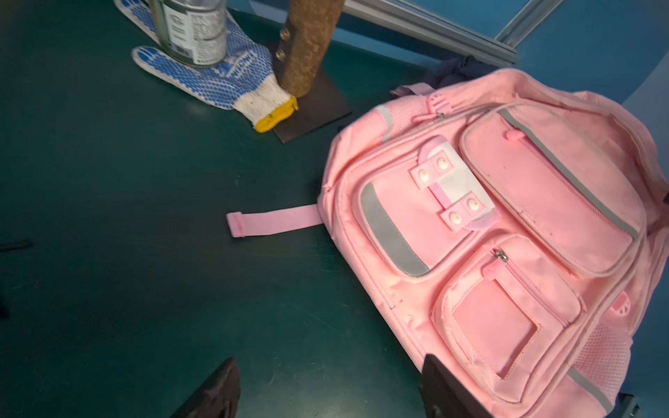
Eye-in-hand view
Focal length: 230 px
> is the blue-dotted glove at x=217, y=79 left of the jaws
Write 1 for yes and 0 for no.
1
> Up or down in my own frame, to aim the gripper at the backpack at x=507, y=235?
Down.
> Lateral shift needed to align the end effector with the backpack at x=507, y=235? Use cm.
Right: 20.1 cm.
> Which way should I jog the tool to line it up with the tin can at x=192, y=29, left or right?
Left.
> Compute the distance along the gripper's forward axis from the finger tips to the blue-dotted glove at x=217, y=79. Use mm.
241 mm.
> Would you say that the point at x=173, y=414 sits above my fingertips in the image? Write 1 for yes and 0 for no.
0.
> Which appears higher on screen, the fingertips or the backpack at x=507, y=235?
The backpack at x=507, y=235.
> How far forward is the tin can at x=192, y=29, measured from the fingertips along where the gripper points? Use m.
0.220 m.
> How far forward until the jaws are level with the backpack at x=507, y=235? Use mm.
168 mm.
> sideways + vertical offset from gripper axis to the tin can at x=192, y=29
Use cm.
Left: 13.5 cm, then up: 14.1 cm.
